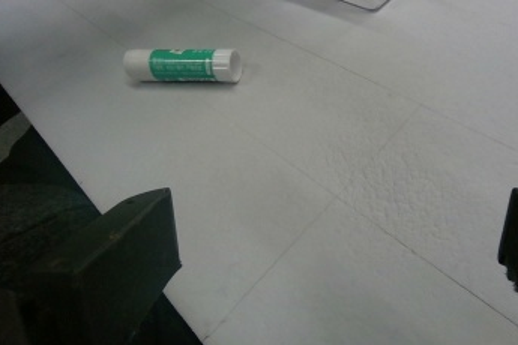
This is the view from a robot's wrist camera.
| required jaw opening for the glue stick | 2.4 cm |
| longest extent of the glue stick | 9.7 cm |
